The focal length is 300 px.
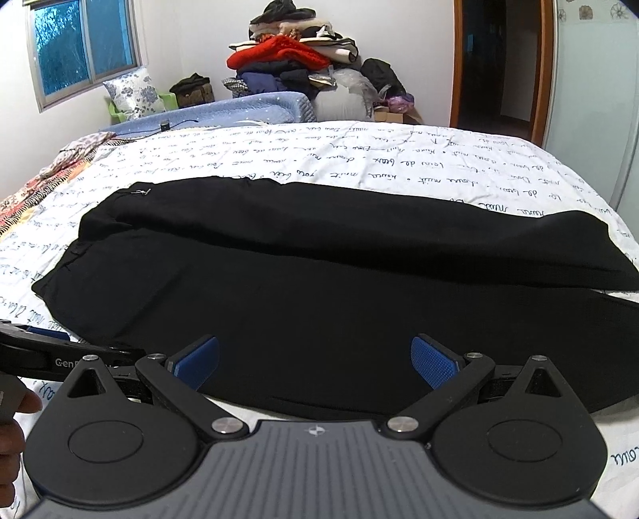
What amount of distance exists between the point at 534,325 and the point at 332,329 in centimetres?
16.4

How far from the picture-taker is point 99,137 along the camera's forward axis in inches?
40.25

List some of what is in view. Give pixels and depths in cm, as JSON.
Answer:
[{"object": "pants", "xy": [303, 280], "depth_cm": 25.5}, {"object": "bed", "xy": [360, 160], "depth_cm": 39.5}]

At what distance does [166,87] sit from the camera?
2350 mm

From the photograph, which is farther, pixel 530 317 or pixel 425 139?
pixel 425 139

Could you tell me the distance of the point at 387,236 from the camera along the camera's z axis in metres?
0.255

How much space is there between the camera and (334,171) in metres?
0.371

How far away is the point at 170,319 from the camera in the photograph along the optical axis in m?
0.231

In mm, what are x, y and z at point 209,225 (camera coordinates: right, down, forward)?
(-116, -50, 307)

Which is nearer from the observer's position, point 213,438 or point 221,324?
point 213,438

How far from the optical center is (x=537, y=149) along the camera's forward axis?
0.450m

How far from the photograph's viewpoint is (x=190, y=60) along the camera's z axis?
2339 mm

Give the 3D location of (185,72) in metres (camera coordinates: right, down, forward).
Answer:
(-1.400, -2.115, 2.440)

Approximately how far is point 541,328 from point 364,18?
2612 millimetres

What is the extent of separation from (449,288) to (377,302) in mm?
65

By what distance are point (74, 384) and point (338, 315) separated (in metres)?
0.183

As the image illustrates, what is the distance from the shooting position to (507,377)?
78mm

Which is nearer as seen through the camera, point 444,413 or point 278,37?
point 444,413
